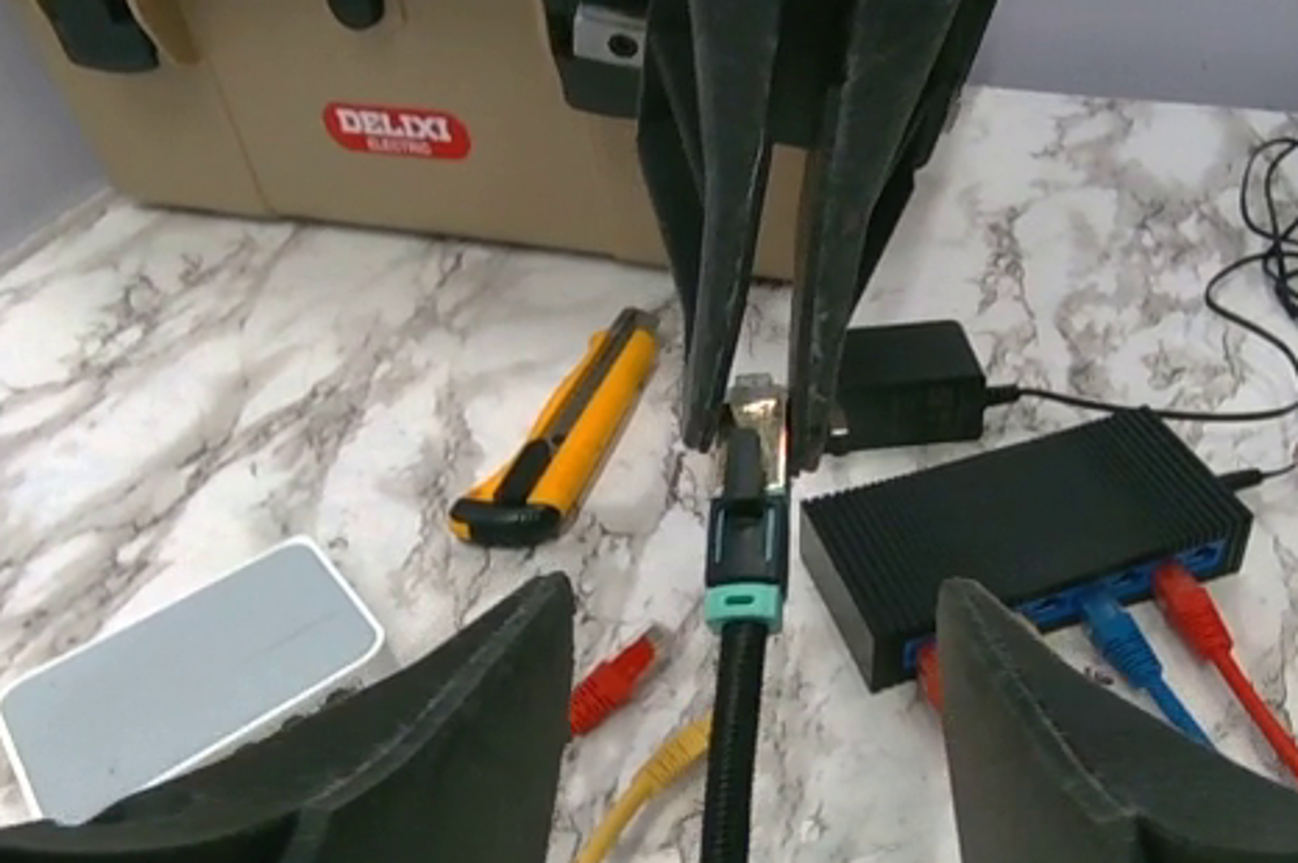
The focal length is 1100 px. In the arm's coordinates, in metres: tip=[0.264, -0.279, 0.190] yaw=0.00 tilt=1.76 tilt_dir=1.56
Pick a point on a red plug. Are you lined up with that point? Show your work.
Red plug: at (611, 683)
Where the gripper would land if lowered straight down: (761, 664)
Offset right in the image ≈ -0.063 m
Offset up in the image ≈ 0.118 m
Image right, in the arm's axes = (cos(yaw), sin(yaw)) = (cos(0.00), sin(0.00)) = (1.000, 0.000)
Image up, in the arm's axes = (-sin(yaw), cos(yaw)) = (0.000, 1.000)
Move = offset right · image right + offset up · image up = -0.063 · (1.000, 0.000) + 0.118 · (0.000, 1.000) = (-0.063, 0.118) m
Goal = tip + move = (0.264, -0.279) + (-0.063, 0.118) = (0.201, -0.161) m
Length of the move = √((-0.063)² + 0.118²) = 0.134 m
Lined up (within 0.02 m)? 0.134 ≥ 0.02, so no
